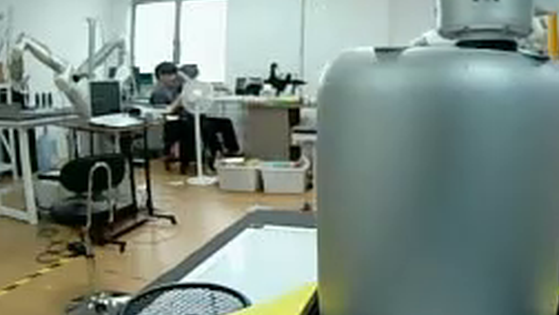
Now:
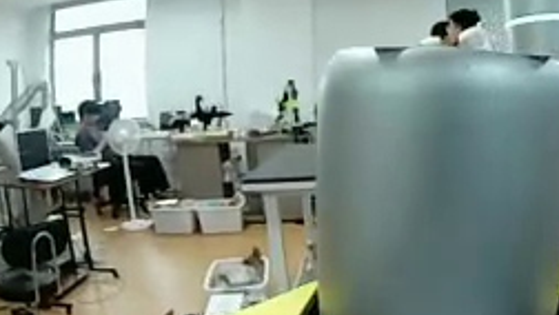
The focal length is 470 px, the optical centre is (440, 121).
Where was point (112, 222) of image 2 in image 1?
[178, 177]
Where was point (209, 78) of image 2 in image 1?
[287, 47]
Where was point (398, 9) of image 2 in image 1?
out of view
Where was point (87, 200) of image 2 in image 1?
[157, 156]
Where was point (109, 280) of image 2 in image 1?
[167, 226]
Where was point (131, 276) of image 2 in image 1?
[189, 224]
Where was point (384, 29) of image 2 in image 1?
hidden
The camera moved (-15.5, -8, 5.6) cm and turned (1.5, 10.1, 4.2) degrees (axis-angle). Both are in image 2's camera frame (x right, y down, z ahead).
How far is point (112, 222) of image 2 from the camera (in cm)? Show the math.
Same point in image 1: (178, 177)
Lens distortion: too large to triangulate
Estimated depth ≈ 354.6 cm
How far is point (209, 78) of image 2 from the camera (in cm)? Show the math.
Same point in image 1: (287, 47)
Lens distortion: too large to triangulate
Estimated depth ≈ 476.9 cm
